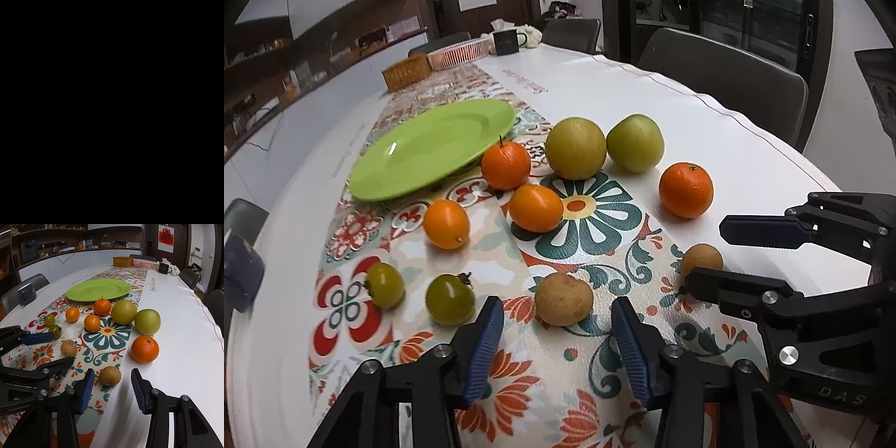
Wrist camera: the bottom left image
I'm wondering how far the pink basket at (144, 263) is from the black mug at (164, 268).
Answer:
175 mm
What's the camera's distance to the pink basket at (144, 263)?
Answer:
745 mm
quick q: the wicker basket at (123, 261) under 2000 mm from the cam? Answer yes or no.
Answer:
Yes
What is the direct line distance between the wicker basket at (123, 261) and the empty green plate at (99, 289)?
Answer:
674 mm
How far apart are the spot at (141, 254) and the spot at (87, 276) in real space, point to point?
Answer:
1647 mm
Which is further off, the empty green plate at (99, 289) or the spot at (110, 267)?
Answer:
The spot at (110, 267)
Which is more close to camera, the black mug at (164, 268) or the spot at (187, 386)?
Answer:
The spot at (187, 386)
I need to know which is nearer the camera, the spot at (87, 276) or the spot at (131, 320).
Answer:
The spot at (131, 320)
